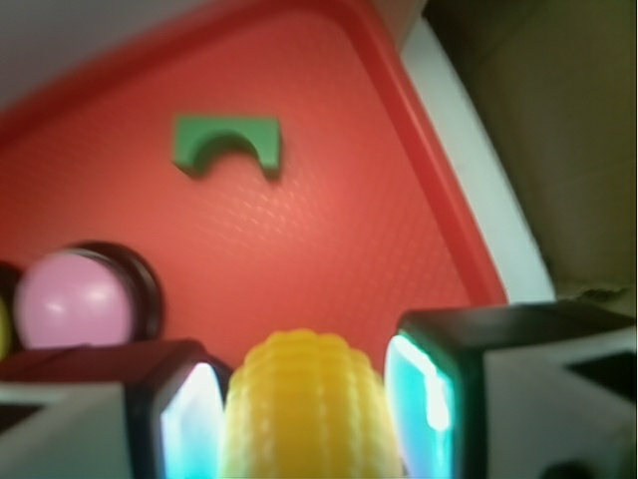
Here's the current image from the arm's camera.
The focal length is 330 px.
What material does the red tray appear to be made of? The red tray appears to be made of plastic.
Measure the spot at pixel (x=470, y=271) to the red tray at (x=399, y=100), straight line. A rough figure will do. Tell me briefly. roughly 0.13 meters
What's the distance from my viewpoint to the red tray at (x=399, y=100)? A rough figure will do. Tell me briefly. That's 0.22 meters.
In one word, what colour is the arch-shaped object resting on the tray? Green.
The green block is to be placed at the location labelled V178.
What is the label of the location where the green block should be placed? The green block should be placed at the location labelled V178.
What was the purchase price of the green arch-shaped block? Cannot be determined from the photo.
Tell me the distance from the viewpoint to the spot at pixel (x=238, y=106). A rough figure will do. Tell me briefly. Close to 0.23 meters.
